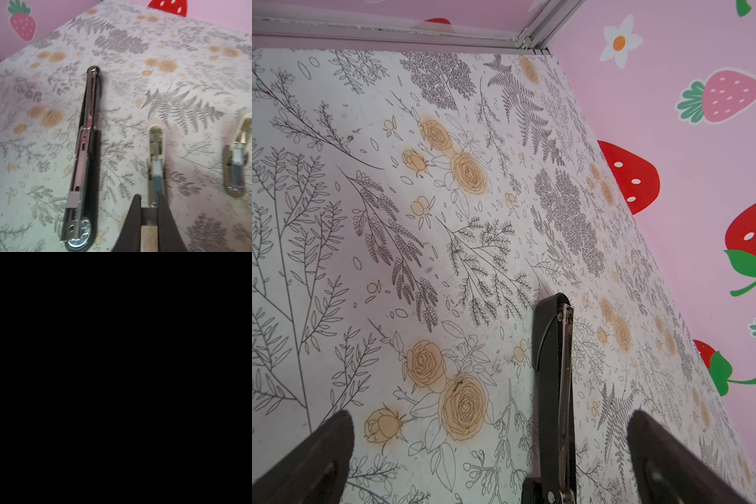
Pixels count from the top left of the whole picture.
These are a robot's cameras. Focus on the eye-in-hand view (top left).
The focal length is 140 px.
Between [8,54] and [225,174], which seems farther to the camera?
[8,54]

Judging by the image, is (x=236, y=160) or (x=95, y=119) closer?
(x=236, y=160)

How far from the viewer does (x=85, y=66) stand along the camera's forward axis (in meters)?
0.361

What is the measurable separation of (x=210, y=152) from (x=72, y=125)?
0.246 metres

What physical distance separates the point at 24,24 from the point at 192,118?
0.542 metres

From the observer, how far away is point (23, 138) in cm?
28.2

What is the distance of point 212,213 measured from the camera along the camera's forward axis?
17.2 centimetres

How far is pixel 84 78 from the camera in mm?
340

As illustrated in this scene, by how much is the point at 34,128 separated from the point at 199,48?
0.409 metres

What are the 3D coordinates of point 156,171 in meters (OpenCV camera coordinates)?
(0.042, 0.058, 0.190)

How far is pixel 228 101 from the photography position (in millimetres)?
250

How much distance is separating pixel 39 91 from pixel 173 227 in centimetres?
35.8

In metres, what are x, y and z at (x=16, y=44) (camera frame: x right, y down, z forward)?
(-0.316, -0.228, 0.476)

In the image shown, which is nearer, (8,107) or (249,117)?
(249,117)

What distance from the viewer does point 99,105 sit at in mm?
292

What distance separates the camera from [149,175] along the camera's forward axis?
200mm

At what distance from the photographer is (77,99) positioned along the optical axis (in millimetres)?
309
